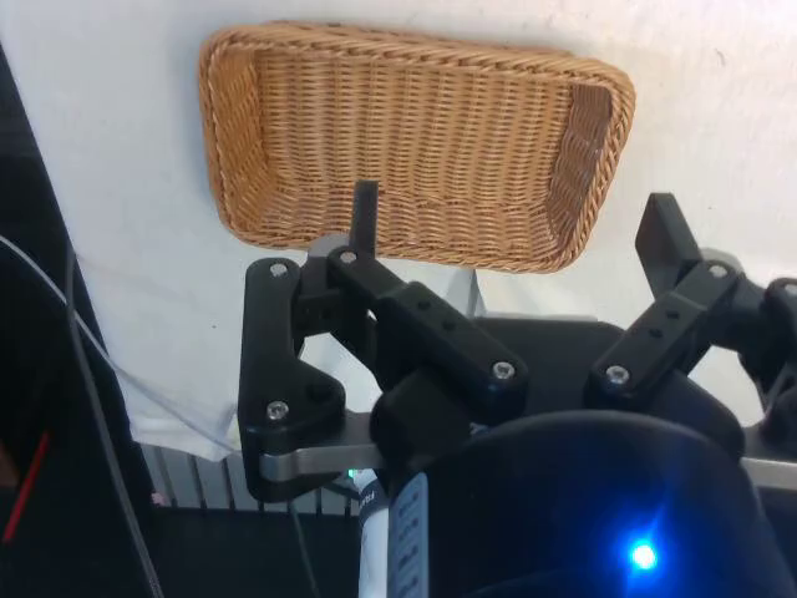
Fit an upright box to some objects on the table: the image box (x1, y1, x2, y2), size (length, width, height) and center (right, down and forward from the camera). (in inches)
1. brown wicker basket: [200, 22, 635, 272]; [11.5, 7.2, 2.7]; [0.4, -4.7, 22.6] in

